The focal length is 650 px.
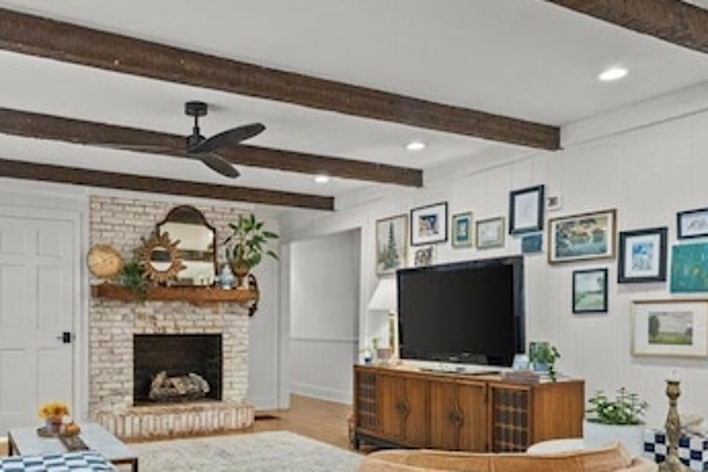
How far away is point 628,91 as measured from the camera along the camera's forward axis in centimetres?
444

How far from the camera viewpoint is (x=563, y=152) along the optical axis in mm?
5198

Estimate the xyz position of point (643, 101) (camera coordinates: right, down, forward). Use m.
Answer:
(1.78, -0.82, 4.66)

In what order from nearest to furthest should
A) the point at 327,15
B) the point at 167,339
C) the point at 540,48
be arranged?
1. the point at 327,15
2. the point at 540,48
3. the point at 167,339

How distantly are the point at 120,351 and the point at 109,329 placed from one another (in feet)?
0.84

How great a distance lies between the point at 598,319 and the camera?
15.9ft

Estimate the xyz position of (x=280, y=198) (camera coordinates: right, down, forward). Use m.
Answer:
(-0.83, -0.40, 7.13)

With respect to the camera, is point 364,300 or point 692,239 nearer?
point 692,239

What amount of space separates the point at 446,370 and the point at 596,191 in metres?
1.77

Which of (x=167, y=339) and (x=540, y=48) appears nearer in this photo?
(x=540, y=48)

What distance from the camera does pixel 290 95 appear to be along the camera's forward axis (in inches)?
148

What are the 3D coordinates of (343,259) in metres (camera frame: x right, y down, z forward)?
(-0.18, 0.34, 8.95)

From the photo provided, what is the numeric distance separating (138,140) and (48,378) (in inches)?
112

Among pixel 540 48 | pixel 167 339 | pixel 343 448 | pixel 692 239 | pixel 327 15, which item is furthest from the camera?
pixel 167 339

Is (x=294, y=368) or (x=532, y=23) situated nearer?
(x=532, y=23)

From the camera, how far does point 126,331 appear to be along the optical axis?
250 inches

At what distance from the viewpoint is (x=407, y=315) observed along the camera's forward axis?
592 centimetres

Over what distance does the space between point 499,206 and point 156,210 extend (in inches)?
134

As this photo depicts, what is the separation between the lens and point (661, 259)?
4.51 m

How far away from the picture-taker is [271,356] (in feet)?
26.2

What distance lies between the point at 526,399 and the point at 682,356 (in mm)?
927

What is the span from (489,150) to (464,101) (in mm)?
1344

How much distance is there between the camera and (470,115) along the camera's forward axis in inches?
182
